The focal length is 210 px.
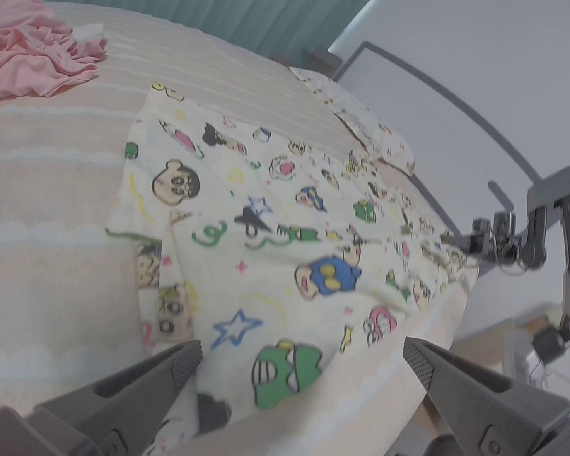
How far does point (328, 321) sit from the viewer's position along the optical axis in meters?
0.149

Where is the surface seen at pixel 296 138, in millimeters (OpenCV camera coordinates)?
(21, -171, 394)

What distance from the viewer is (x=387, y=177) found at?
632 millimetres

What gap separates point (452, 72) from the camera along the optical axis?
74.3 centimetres

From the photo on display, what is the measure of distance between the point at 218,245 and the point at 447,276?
0.378 metres

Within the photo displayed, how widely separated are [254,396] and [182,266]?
8.5 centimetres

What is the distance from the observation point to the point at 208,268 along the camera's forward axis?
12.9cm

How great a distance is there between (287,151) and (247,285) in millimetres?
246

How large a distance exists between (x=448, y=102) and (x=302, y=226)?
1113 mm

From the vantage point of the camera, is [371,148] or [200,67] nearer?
[200,67]

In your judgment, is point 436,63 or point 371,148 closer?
point 371,148

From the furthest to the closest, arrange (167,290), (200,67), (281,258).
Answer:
(200,67) → (281,258) → (167,290)

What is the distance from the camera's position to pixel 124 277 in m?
0.109

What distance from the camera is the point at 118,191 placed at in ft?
0.438

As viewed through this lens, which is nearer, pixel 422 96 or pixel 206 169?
pixel 206 169

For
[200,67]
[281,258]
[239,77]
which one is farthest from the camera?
[239,77]

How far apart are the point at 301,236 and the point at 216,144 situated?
0.466ft

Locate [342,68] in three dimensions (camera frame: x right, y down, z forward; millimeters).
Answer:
(374, -1106, 1245)

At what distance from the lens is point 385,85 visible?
1.028 meters

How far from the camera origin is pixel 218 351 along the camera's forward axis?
0.101 m

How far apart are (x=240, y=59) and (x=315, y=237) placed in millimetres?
826

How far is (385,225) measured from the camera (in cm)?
35.3

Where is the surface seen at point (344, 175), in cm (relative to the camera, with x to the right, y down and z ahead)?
(11.1, -10.0, 39.0)
